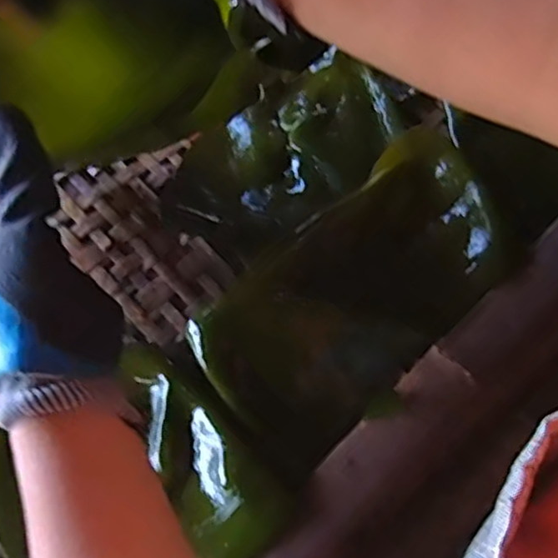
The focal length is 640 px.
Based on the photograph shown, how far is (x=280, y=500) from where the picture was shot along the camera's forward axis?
407 mm

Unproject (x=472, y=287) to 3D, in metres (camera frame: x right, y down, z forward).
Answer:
(0.143, 0.006, 0.460)

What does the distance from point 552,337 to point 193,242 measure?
0.924 ft

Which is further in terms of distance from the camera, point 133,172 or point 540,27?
point 133,172

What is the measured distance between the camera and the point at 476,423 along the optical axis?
0.437 metres

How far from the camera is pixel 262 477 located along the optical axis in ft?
1.353

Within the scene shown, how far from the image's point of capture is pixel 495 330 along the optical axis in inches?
17.66

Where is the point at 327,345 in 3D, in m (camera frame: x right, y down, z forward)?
(0.034, 0.046, 0.433)

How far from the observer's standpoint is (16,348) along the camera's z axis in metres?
0.319

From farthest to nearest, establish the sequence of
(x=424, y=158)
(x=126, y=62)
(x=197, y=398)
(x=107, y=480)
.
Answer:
(x=424, y=158), (x=197, y=398), (x=126, y=62), (x=107, y=480)

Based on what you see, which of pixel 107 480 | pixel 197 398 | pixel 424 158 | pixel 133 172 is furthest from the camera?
pixel 133 172

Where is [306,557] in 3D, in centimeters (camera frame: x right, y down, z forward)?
(1.8, 17.4, 39.5)

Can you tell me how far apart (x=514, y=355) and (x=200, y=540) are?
0.250 metres

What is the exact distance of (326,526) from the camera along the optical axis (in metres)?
0.402

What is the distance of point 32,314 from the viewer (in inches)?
12.71

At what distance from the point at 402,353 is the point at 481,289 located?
76 mm

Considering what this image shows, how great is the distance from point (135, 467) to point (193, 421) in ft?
0.354

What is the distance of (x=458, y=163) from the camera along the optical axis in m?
0.481

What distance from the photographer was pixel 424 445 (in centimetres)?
42.1

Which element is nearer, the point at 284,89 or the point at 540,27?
the point at 540,27

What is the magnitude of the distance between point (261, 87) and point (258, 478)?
12.85 inches

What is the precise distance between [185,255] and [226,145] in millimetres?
108

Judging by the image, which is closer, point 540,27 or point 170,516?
point 540,27
